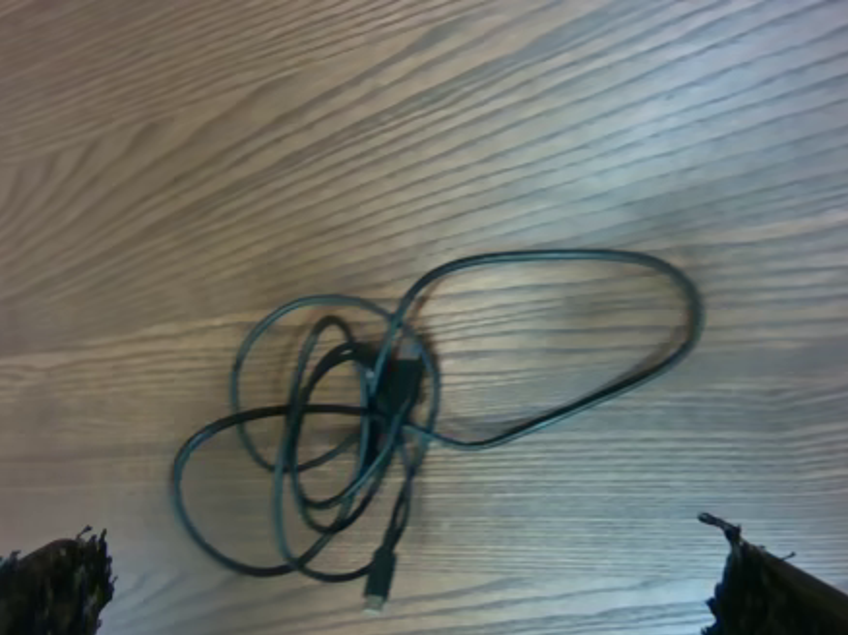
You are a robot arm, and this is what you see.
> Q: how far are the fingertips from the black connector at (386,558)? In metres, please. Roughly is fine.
Around 0.25 metres to the black connector at (386,558).
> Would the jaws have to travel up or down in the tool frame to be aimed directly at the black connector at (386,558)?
It's down.
